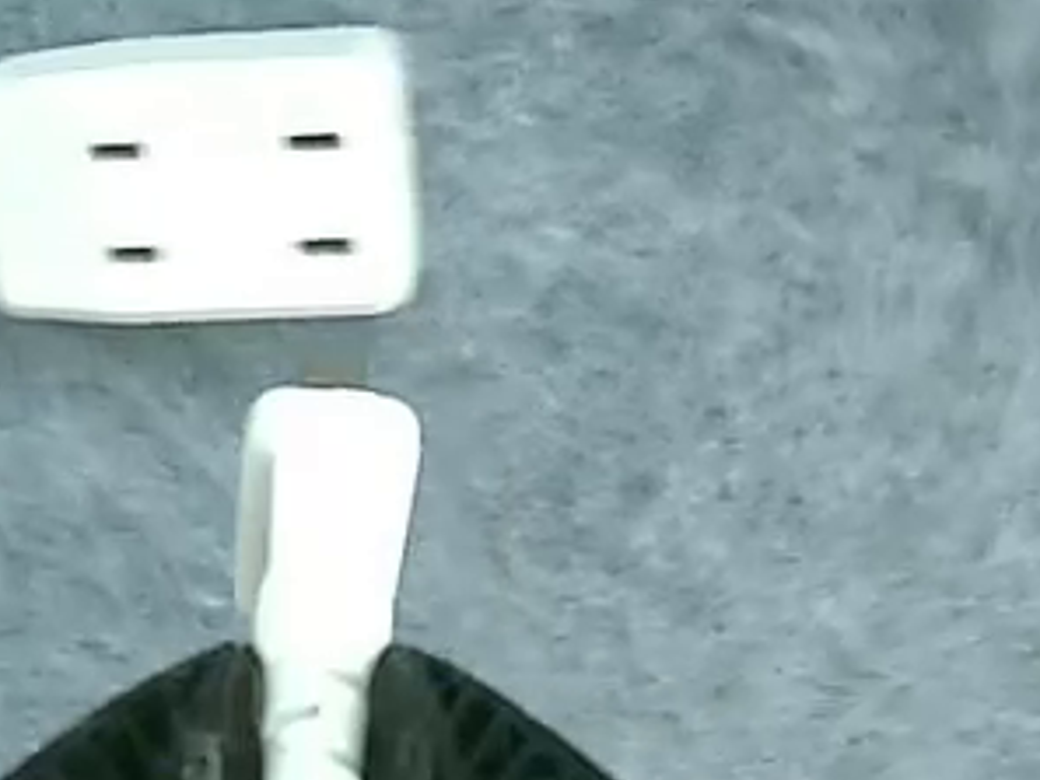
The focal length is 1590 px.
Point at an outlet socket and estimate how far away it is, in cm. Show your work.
Position in the image: (183, 176)
Opposite edges: (157, 36), (173, 319)
Span in the image = sqrt((173 - 157)**2 + (319 - 36)**2) = 283 px
True span ~ 3.5 cm
Distance from the camera = focal length * true span / span in the image = 1590 * 3.5 / 283 = 19.7 cm
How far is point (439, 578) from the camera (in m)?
0.23
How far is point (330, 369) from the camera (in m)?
0.21
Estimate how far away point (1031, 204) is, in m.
0.20
